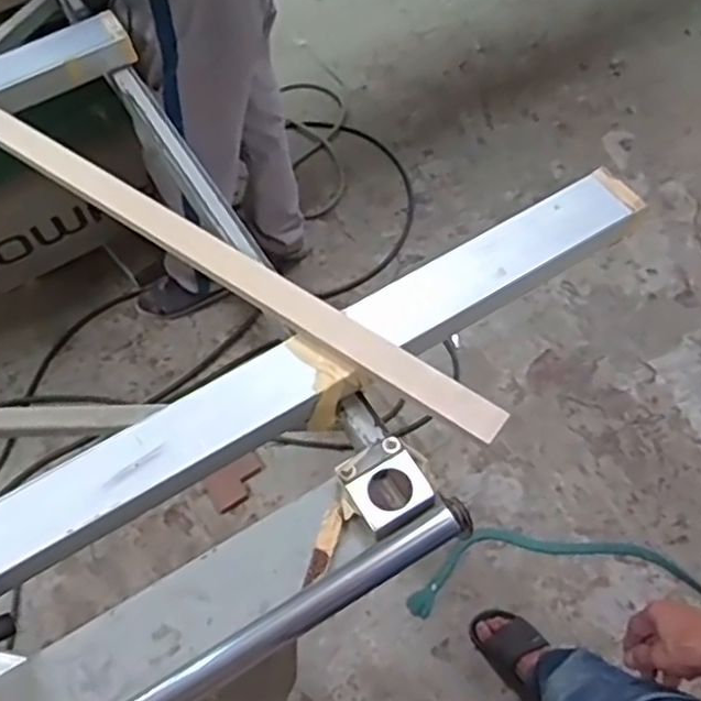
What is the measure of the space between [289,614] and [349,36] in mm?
2065

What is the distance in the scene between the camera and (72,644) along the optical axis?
60.9 centimetres

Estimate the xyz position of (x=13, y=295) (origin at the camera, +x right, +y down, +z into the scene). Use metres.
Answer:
(-0.798, -0.130, 1.690)

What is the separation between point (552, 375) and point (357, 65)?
1.107 metres

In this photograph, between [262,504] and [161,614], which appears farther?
[262,504]

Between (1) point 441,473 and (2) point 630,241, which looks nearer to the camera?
(1) point 441,473

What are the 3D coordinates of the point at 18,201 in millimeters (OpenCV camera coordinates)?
(-750, -334, 1615)

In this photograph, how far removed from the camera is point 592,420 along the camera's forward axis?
5.162ft

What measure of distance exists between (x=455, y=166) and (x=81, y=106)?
97.4 cm

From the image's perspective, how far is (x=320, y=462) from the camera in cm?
152.6

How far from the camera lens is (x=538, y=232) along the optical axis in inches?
29.90

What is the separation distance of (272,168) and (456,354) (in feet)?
1.934

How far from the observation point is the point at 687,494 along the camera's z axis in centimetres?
148.1

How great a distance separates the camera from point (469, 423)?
63.7 cm

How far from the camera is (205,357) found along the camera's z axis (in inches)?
67.22

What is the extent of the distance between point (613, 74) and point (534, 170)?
42.5 cm

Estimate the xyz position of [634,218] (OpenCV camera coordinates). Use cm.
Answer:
(30.5, -14.1, 77.5)

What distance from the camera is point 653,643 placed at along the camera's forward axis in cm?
70.4

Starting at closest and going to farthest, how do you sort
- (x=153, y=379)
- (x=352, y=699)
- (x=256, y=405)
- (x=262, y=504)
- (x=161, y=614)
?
(x=161, y=614), (x=256, y=405), (x=352, y=699), (x=262, y=504), (x=153, y=379)

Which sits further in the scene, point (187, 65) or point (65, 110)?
point (65, 110)

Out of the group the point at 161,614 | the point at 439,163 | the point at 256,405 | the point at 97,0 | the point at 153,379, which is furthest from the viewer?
the point at 439,163

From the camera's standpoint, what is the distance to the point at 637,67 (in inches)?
81.41

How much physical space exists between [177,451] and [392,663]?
88.4cm
